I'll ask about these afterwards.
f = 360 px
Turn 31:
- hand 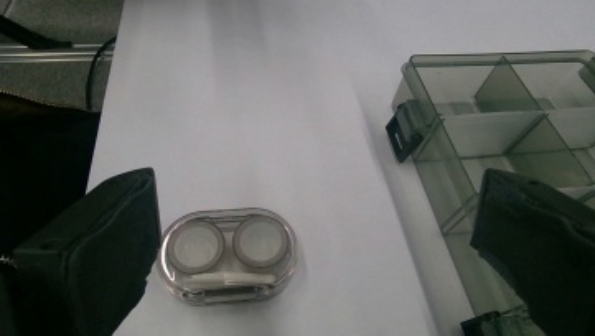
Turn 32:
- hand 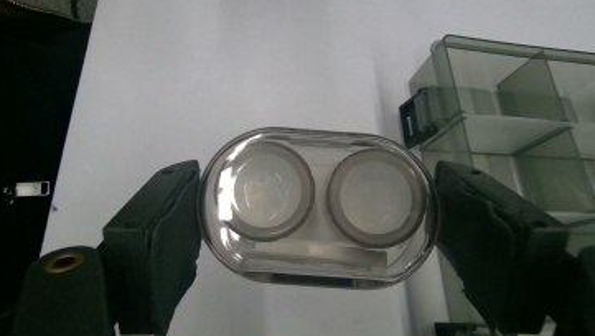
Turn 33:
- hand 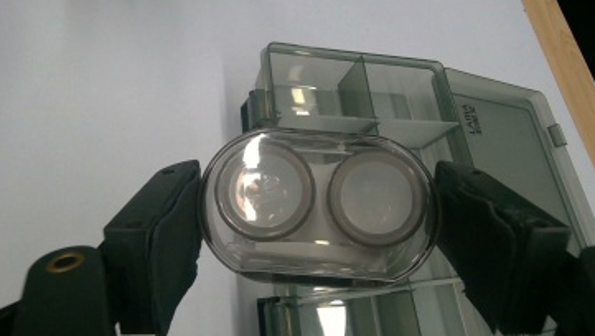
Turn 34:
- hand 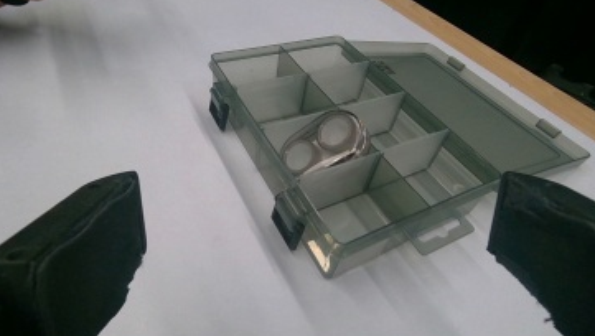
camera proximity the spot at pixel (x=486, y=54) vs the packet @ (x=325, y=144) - the packet @ (x=325, y=144)
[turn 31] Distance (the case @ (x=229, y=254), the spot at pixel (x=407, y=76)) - 6 inches
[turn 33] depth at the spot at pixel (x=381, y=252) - 3 inches
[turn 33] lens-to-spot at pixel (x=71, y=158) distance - 8 inches
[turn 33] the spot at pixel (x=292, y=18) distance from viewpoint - 11 inches
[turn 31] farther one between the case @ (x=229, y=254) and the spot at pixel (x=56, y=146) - the spot at pixel (x=56, y=146)
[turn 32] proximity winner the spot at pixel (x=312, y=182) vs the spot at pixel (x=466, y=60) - the spot at pixel (x=312, y=182)
